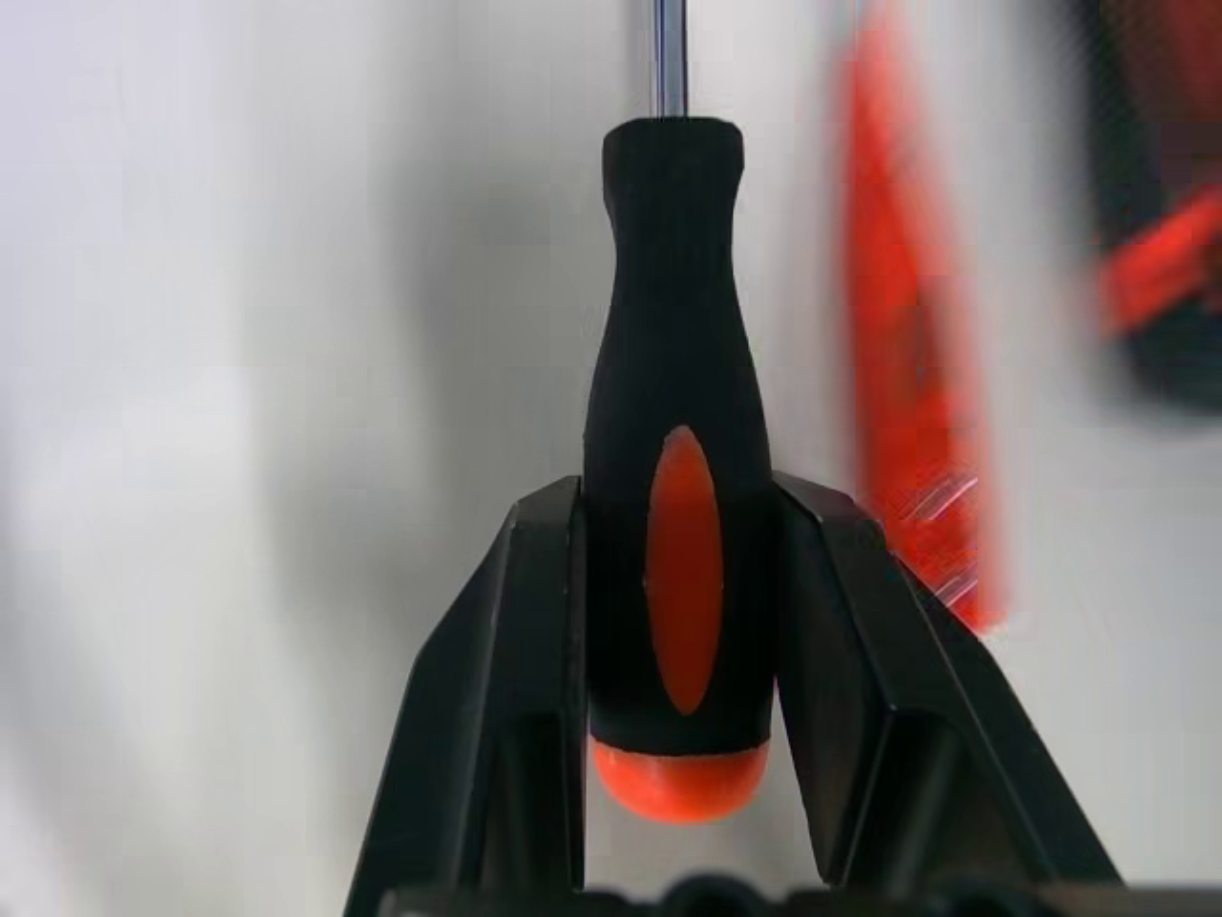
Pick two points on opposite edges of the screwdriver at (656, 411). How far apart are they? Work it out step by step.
True size ≈ 2.1 cm
Edge pixels: (587, 413), (762, 409)
Size in the image = √((762 - 587)² + (413 - 409)²) = 175 px
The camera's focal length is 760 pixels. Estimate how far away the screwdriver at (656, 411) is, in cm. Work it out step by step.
Distance from the camera = focal length · true size / size in the image = 760 · 2.1 / 175 = 9.1 cm
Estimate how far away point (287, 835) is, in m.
0.101
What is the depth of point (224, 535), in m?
0.104
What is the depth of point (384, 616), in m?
0.103
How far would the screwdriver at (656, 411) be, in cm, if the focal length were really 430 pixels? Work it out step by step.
Distance from the camera = focal length · true size / size in the image = 430 · 2.1 / 175 = 5.2 cm
